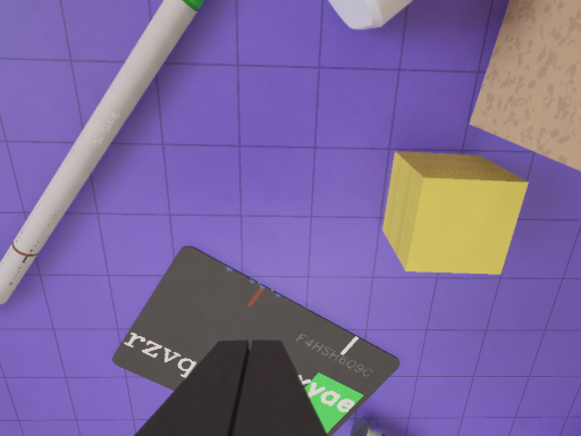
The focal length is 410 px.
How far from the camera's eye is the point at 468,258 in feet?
0.325

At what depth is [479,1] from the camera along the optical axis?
0.323 ft

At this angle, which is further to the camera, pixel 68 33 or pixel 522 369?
pixel 522 369

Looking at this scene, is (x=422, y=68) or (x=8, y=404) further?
(x=8, y=404)

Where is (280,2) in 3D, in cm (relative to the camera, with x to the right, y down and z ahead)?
(-0.2, -5.2, 9.7)

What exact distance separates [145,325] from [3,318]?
0.045 m

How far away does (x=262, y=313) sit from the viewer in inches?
5.20

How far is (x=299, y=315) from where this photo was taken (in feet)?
0.435

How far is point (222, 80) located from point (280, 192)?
3.4 centimetres

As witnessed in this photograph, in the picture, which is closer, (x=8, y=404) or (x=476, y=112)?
(x=476, y=112)

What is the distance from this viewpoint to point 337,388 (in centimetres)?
14.6

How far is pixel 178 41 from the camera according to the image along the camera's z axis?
10.0cm

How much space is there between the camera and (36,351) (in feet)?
0.447

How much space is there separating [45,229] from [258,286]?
0.204 ft

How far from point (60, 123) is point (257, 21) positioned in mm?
58

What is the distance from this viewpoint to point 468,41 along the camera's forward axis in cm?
10.2

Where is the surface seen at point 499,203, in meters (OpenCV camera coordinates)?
(0.048, -0.003, 0.094)
